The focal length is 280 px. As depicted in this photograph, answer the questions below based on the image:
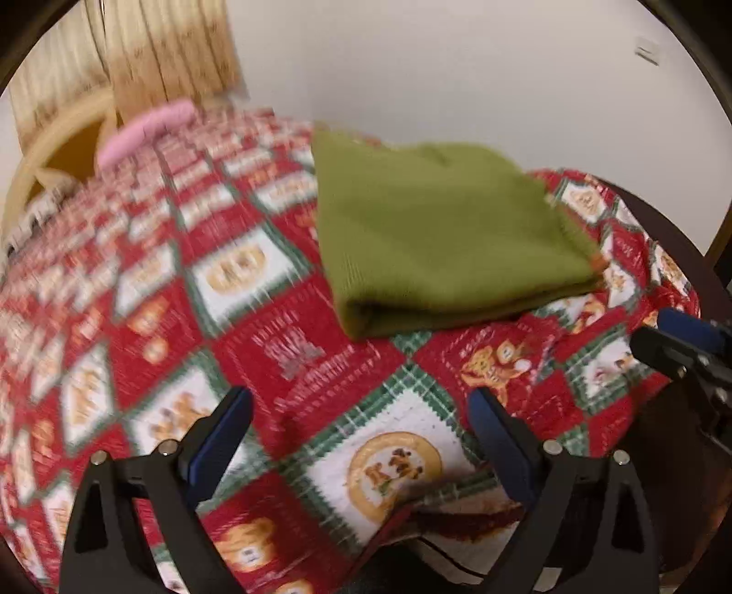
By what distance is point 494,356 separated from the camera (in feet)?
0.38

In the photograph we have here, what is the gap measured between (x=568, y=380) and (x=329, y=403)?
0.11 m

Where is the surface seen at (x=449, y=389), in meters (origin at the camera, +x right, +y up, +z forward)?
(0.040, -0.034, 0.111)

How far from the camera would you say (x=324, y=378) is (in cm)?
12.3

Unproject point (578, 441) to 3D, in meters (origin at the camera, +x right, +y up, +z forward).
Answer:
(0.095, -0.056, 0.080)

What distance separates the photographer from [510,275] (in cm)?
12.1

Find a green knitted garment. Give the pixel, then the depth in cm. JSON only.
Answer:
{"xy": [439, 233], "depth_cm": 13.6}

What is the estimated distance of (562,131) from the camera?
0.63 m

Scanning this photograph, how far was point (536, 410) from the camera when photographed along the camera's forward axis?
0.10 m

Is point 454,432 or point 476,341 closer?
point 454,432

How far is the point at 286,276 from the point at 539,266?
15.0 cm

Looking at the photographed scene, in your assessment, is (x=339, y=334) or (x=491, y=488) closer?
(x=491, y=488)

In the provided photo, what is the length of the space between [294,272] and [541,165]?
111.4 centimetres

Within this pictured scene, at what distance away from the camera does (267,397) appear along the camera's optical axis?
0.12 meters

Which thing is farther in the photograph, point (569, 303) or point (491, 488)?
point (569, 303)

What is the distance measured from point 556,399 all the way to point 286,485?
0.12m

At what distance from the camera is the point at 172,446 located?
65mm

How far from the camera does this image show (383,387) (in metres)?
0.12
